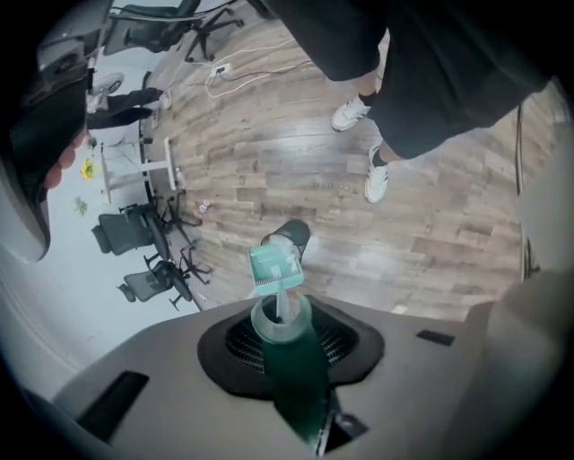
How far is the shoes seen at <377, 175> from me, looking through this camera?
51.7cm
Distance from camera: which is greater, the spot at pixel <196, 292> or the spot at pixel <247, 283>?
The spot at pixel <196, 292>
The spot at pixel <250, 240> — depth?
109.7cm
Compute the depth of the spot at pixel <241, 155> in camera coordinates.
82.5cm
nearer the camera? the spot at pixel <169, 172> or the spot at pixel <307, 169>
The spot at pixel <307, 169>
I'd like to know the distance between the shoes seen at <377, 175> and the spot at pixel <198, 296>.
359.2cm
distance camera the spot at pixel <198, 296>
253.3cm
